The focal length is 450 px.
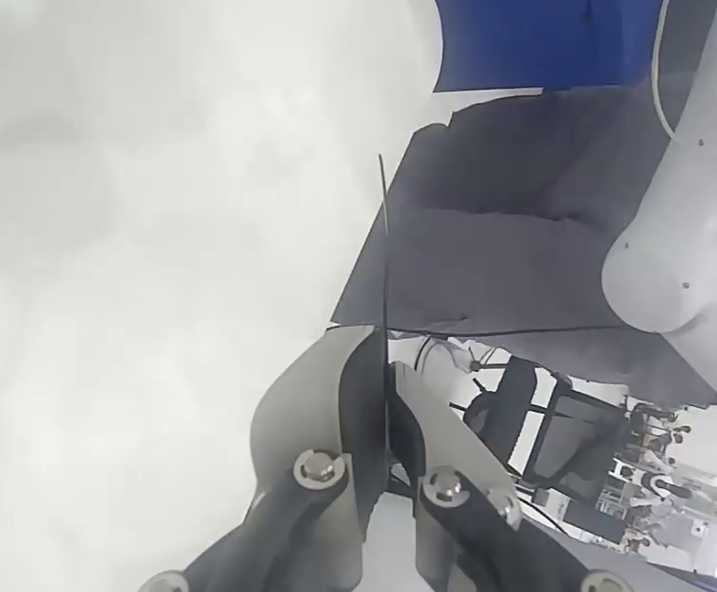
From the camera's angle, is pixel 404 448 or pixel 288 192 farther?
pixel 288 192

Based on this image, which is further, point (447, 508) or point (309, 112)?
point (309, 112)

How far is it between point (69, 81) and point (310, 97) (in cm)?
16.2

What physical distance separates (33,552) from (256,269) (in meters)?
0.22

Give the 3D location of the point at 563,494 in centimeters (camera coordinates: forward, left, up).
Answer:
(182.9, -91.3, -87.0)

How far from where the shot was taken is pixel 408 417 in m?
0.11

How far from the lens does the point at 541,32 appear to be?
505mm

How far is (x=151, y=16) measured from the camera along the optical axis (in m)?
0.26

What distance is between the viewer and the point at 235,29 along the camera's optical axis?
298mm

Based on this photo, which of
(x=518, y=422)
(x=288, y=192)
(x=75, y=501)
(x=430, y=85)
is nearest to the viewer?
(x=75, y=501)

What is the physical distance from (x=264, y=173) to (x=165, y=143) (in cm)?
7.2

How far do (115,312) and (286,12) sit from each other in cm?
22.2

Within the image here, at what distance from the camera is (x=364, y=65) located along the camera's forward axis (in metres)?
0.39

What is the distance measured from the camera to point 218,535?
346 millimetres

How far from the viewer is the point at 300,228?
366 millimetres

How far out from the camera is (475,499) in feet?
0.27

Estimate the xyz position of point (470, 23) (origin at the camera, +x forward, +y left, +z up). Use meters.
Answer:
(0.523, -0.122, 0.294)

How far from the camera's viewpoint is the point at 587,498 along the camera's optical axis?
181.9 cm

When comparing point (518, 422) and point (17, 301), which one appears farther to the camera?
point (518, 422)

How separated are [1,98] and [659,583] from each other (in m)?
0.55

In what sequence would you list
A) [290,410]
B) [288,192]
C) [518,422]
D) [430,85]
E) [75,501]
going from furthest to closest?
[518,422]
[430,85]
[288,192]
[75,501]
[290,410]

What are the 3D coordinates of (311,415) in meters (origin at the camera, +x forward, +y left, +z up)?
(0.105, 0.011, -0.028)

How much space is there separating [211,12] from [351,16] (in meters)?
0.12
